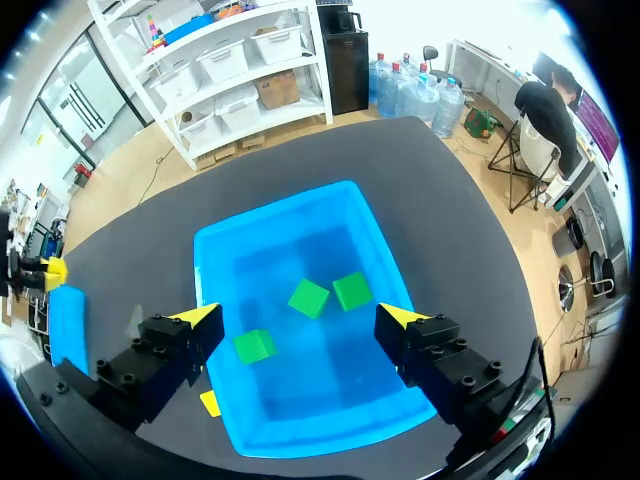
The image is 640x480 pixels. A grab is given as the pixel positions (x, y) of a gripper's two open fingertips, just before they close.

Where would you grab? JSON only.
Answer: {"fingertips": [[293, 333], [324, 266]]}

